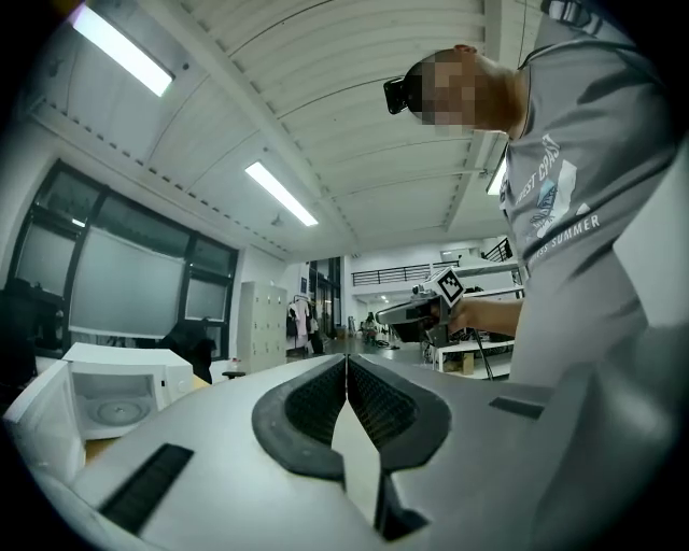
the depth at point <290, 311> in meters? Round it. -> 4.0 metres
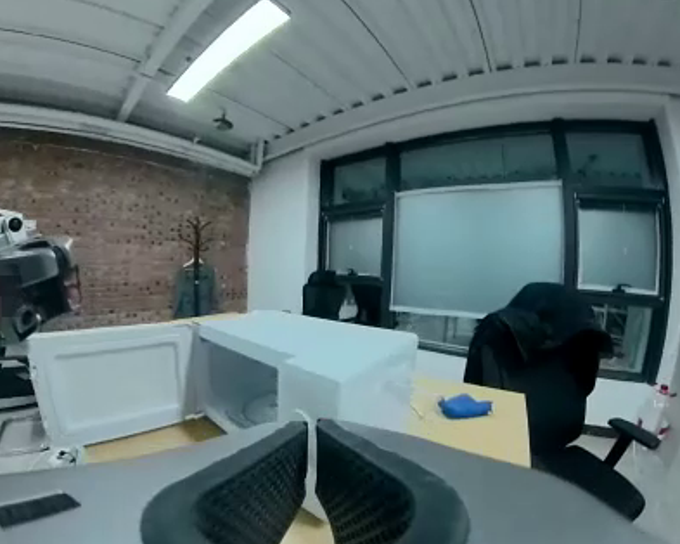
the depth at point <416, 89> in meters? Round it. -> 2.3 metres
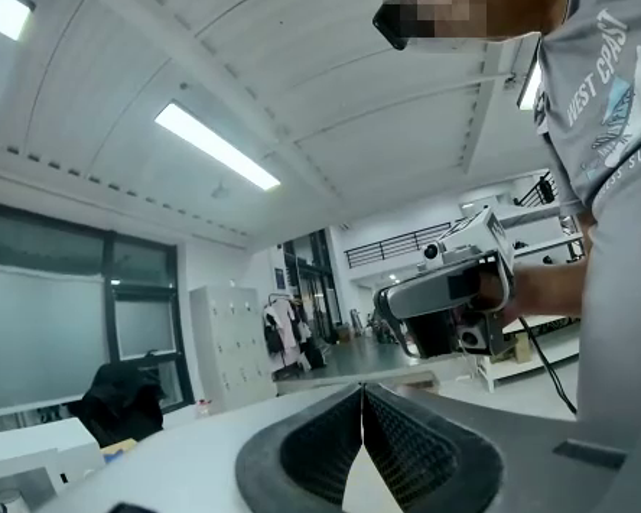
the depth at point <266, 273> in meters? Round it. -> 4.5 metres
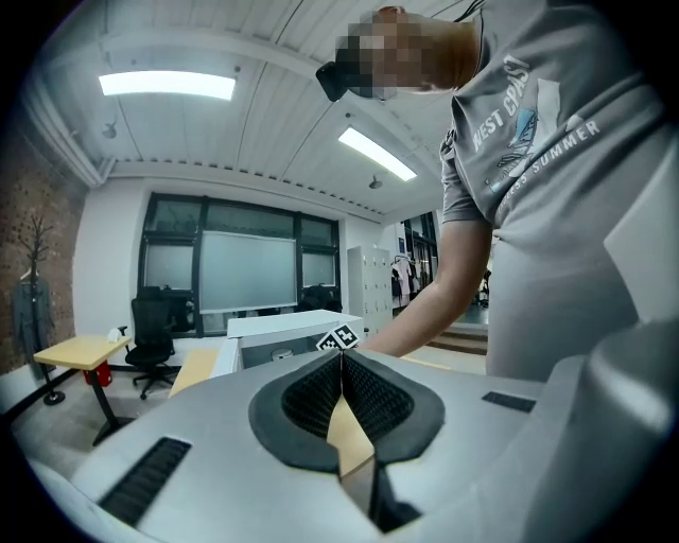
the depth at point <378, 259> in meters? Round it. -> 3.3 metres
